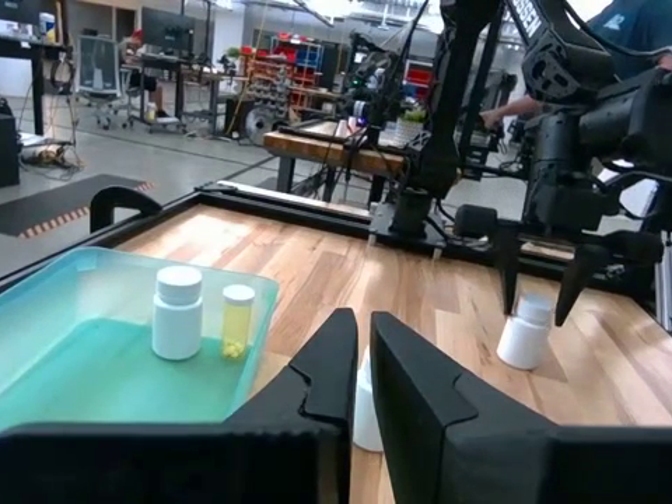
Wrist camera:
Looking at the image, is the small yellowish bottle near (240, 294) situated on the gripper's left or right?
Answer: Horizontally, the small yellowish bottle near (240, 294) is offset from the gripper to the left.
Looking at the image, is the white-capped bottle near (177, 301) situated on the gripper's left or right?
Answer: Horizontally, the white-capped bottle near (177, 301) is offset from the gripper to the left.
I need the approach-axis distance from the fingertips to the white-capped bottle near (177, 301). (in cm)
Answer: The approach depth from the fingertips to the white-capped bottle near (177, 301) is about 23.4 cm.
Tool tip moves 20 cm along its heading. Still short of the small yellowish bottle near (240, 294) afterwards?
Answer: yes
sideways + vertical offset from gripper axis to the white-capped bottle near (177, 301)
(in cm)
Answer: In the gripper frame, pointing the fingers straight at the white-capped bottle near (177, 301) calls for a shift of 13.0 cm left and 10.3 cm down.
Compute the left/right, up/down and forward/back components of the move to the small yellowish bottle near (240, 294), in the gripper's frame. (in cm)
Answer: The TCP reaches the small yellowish bottle near (240, 294) after a tool-frame translation of 8.3 cm left, 10.4 cm down and 25.0 cm forward.
